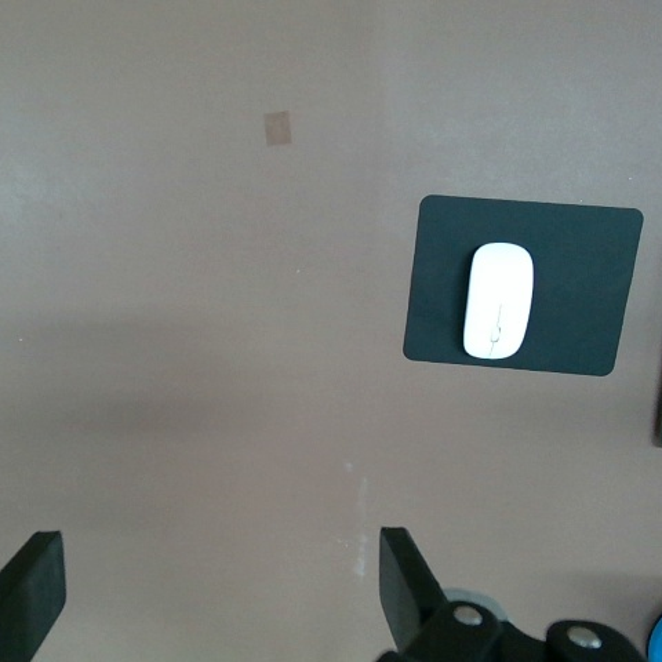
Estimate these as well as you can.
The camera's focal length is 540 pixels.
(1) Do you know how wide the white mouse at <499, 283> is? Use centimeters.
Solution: 5.9 cm
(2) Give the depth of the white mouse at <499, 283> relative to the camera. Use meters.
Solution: 0.496 m
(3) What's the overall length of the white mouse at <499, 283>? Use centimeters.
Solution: 11.1 cm
